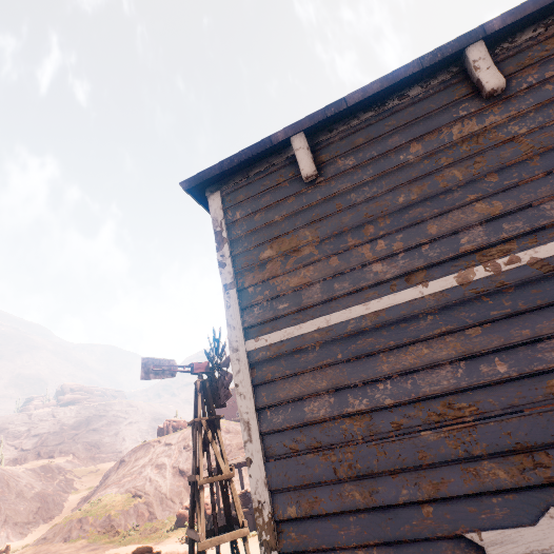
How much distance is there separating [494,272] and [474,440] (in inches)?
49.5

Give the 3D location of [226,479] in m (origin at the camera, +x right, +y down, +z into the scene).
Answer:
(-1.57, 6.36, 10.25)

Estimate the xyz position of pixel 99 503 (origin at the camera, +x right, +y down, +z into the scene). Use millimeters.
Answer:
(-16889, 21605, 30777)

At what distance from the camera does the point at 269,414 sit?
294 centimetres

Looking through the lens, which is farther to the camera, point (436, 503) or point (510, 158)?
point (510, 158)

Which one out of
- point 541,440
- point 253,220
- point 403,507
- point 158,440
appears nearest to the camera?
point 541,440

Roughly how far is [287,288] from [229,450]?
125 ft

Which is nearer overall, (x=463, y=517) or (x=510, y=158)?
(x=463, y=517)

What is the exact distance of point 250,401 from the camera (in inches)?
119

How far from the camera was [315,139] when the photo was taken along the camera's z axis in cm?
380

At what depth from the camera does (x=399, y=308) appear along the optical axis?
283 centimetres

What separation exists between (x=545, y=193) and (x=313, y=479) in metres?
2.90

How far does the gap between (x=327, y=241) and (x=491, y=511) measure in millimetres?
2392

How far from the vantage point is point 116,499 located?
3124 cm

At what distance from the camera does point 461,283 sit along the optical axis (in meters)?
2.70

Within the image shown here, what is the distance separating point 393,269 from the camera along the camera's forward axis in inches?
117

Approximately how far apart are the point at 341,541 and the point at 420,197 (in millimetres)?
2868

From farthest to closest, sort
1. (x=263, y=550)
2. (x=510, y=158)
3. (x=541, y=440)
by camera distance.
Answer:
(x=510, y=158) > (x=263, y=550) > (x=541, y=440)

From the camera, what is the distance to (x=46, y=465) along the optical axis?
50.6 metres

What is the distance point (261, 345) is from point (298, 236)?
46.0 inches

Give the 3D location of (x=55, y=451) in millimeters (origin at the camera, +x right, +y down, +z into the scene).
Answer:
(-40397, 31769, 59278)

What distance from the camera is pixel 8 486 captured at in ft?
124

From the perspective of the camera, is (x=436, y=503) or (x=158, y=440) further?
(x=158, y=440)
